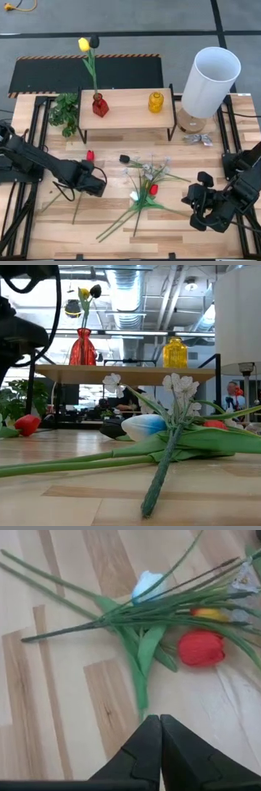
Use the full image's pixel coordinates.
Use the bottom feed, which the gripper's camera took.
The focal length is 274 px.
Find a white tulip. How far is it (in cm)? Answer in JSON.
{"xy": [148, 584], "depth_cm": 28.8}
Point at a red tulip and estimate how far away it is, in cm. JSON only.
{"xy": [201, 648], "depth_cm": 26.5}
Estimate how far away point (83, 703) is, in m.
0.29
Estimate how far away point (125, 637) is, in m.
0.29
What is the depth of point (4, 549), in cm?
38.2
